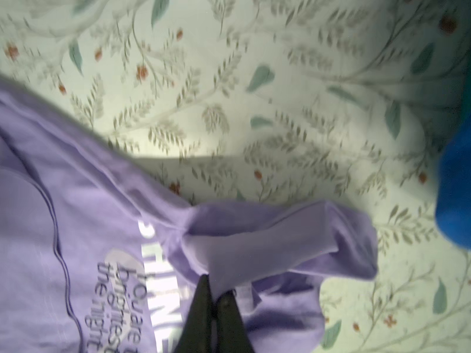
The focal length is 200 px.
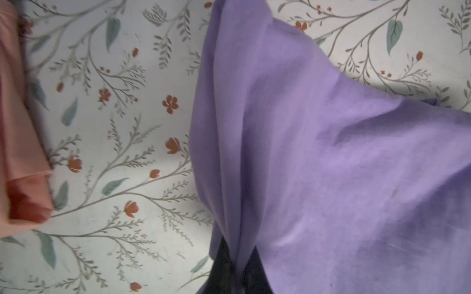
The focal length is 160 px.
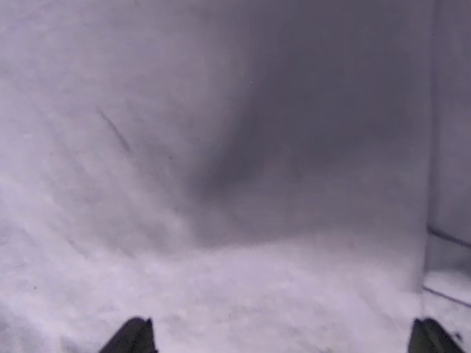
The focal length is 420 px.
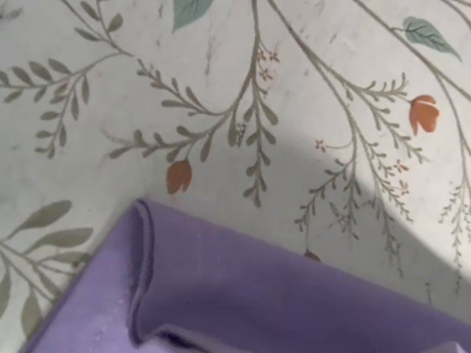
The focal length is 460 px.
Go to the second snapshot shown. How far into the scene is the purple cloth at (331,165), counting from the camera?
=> Approx. 0.13 m
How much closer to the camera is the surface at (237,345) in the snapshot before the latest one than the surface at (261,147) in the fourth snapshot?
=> 0.03 m
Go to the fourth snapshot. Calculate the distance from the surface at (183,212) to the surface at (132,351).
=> Approx. 0.04 m
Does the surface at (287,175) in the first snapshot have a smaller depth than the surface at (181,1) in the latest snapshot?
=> No
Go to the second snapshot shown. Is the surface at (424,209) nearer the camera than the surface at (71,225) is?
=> Yes
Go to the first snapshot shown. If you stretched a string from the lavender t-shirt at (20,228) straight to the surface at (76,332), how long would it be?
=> Approx. 0.12 m
